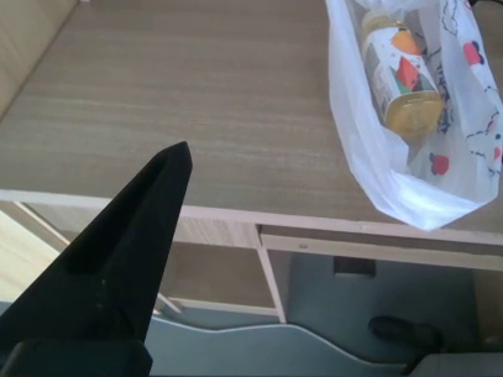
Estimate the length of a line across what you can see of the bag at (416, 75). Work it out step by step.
Physical size ≈ 16.6 cm
Endpoints: (330, 103), (485, 53)
Size in pixels = √((485 - 330)² + (103 - 53)²) = 163 px
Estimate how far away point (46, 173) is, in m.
0.45
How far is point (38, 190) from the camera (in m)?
0.44
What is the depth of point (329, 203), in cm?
42.8
